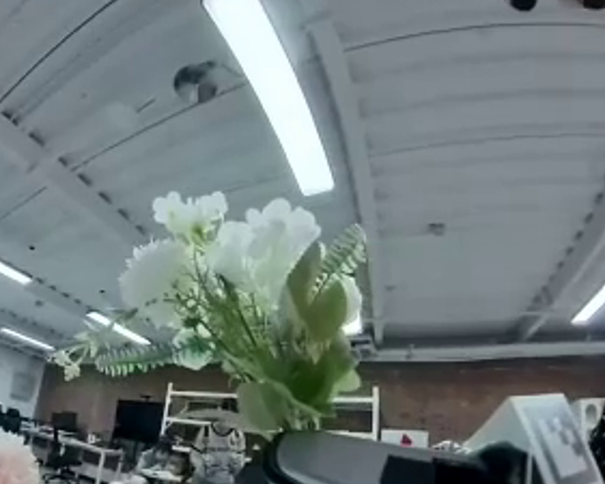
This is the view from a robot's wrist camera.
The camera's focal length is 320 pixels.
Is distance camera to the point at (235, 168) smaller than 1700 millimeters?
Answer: No
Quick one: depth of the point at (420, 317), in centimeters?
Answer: The camera sees the point at (420, 317) at a depth of 432.1 centimeters.
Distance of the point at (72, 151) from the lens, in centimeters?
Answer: The point at (72, 151) appears at a camera distance of 207.5 centimeters.
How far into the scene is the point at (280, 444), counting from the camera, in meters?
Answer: The point at (280, 444) is at a depth of 0.151 meters.
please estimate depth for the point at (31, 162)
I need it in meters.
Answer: The point at (31, 162) lies at roughly 1.852 meters from the camera.
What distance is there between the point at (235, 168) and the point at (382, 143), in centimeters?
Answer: A straight line from the point at (235, 168) to the point at (382, 143) would be 98.7 centimeters long.
